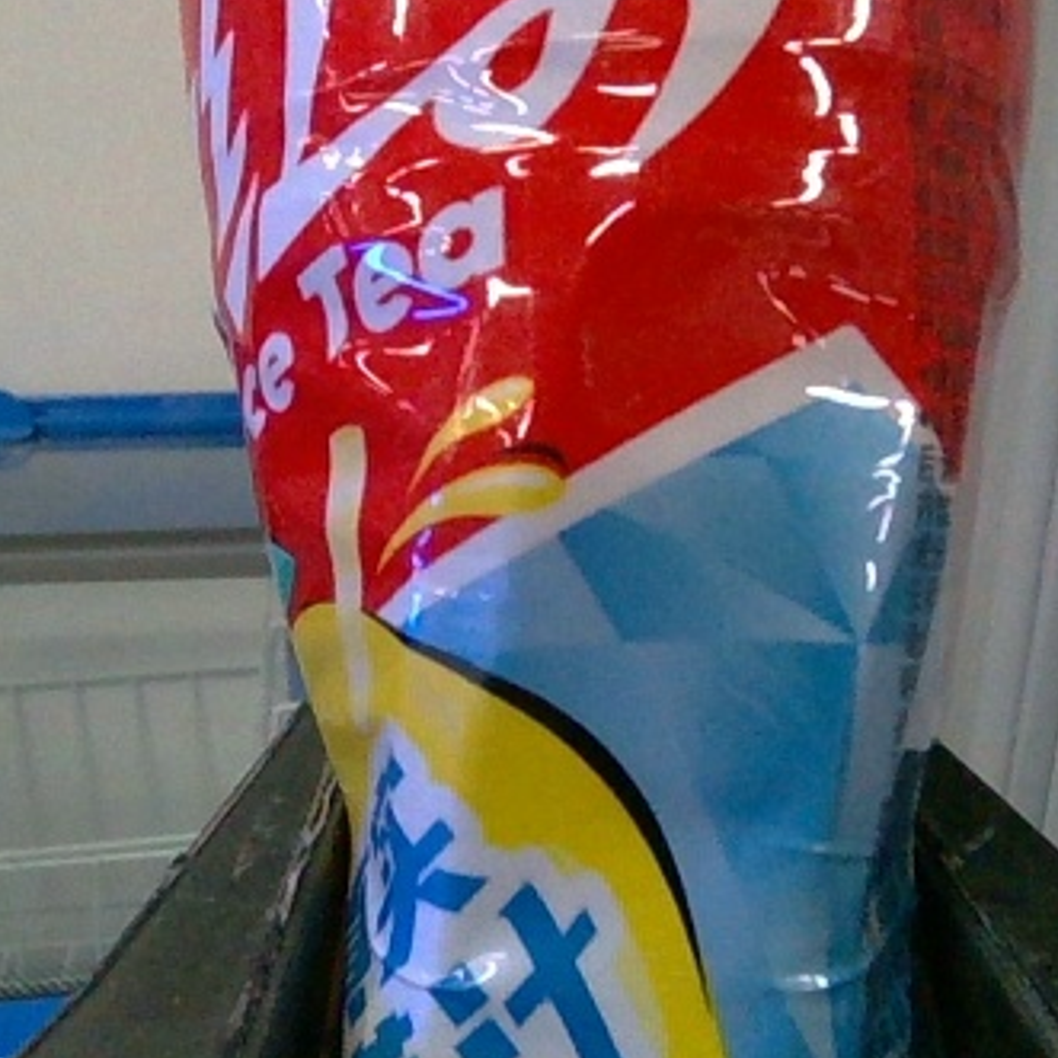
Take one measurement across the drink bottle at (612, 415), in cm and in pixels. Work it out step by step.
Real size: about 4.2 cm
Endpoints: (244, 415), (970, 415)
Size in the image = 970 - 244 = 726 px
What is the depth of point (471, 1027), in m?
0.066
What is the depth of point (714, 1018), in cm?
6.5
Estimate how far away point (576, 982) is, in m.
0.065
